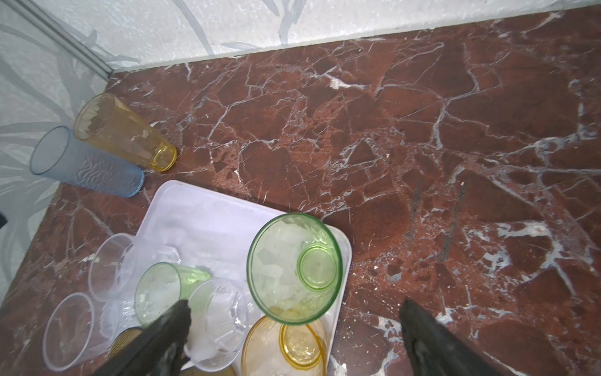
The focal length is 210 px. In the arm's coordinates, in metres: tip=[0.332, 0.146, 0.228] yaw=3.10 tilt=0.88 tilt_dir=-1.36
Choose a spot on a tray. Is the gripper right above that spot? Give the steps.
Tray: at (197, 220)
Spot straight below the gripper: (323, 297)
Gap right in the picture ≈ -0.247 m
Gap up in the picture ≈ 0.105 m
Picture right, in the arm's axes = (cos(yaw), sin(yaw)) = (cos(3.10), sin(3.10)) = (-0.999, 0.042)
Picture up, in the arm's axes = (-sin(yaw), cos(yaw)) = (-0.042, -0.999)
Move = gap right · picture right + gap up · picture up = -0.247 · (-0.999, 0.042) + 0.105 · (-0.042, -0.999) = (0.242, -0.115) m
Goal = tip + move = (0.332, 0.146) + (0.242, -0.115) = (0.574, 0.031) m
Distance to move = √(0.242² + (-0.115)²) = 0.268 m
Lined up (within 0.02 m)? 0.268 ≥ 0.02, so no
